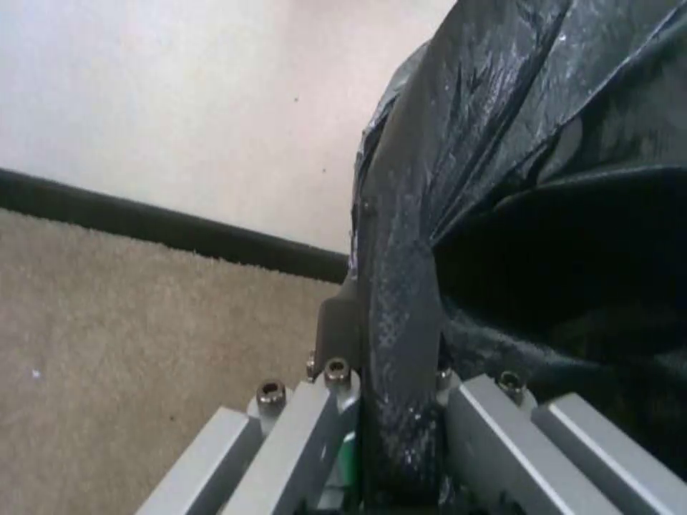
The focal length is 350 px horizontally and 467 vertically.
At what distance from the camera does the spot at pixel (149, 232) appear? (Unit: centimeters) Roughly 52 cm from the viewpoint.
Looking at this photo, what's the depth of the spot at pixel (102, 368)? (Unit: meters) 0.43 m or so.
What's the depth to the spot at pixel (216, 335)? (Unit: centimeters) Looks like 50 cm.
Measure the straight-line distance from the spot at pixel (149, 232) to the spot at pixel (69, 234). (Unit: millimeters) Roughly 104 mm.
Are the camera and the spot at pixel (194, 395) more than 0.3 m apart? Yes
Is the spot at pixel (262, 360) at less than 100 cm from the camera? Yes
